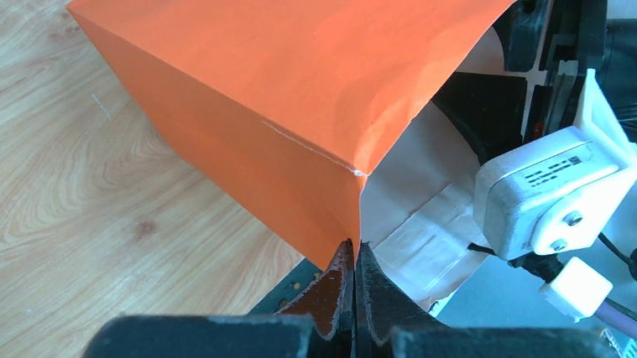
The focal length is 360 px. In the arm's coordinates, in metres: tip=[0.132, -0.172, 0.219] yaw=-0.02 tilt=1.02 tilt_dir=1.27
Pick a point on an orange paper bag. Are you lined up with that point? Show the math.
Orange paper bag: at (281, 87)
Going straight down, the gripper lands at: (260, 236)
Offset right in the picture ~ -0.035 m (measured in the arm's xy plane; from this camera angle, the point appears right of the landing spot)
Offset up in the picture ~ 0.056 m
Picture right, in the arm's axes = (cos(yaw), sin(yaw)) = (cos(-0.02), sin(-0.02)) = (1.000, -0.020)
Picture up, in the arm's axes = (-sin(yaw), cos(yaw)) = (0.020, 1.000)
Move = offset right * picture right + offset up * picture up = -0.035 * (1.000, -0.020) + 0.056 * (0.020, 1.000) = (-0.034, 0.057) m
New position = tip + move = (0.132, -0.172) + (-0.034, 0.057) = (0.098, -0.115) m
Distance to move = sqrt((-0.034)**2 + 0.057**2) = 0.066 m
Lined up (within 0.02 m)? 0.066 >= 0.02, so no
